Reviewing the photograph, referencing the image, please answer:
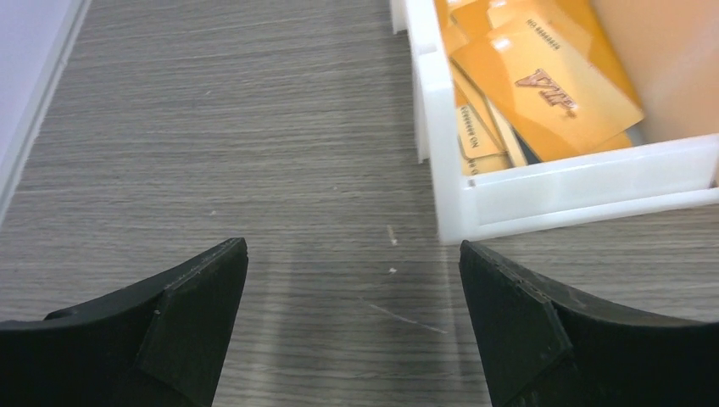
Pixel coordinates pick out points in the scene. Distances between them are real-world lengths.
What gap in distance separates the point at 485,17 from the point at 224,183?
0.178 meters

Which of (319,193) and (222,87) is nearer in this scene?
(319,193)

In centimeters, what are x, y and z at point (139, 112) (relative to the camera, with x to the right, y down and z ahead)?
(-14.7, -6.2, 24.3)

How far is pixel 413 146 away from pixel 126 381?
0.534 ft

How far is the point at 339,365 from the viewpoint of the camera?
0.166 meters

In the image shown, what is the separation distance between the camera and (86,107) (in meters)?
0.253

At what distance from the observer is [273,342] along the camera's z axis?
0.174 m

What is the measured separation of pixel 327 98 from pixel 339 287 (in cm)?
11.3

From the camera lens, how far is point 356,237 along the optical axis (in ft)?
0.611

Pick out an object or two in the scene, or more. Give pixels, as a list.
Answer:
- white bin [543, 199]

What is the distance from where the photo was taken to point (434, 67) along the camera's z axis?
0.122 m

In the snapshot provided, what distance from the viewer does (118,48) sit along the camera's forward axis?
0.270m

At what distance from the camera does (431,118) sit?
12.5cm

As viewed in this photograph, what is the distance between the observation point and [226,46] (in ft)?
0.826

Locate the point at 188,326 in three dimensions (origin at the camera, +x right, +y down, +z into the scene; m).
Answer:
(-0.046, 0.033, 0.099)

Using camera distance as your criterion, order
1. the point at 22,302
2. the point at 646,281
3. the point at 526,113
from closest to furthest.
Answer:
the point at 646,281 < the point at 526,113 < the point at 22,302

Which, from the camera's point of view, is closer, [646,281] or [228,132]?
[646,281]

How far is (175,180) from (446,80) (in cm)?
17.2
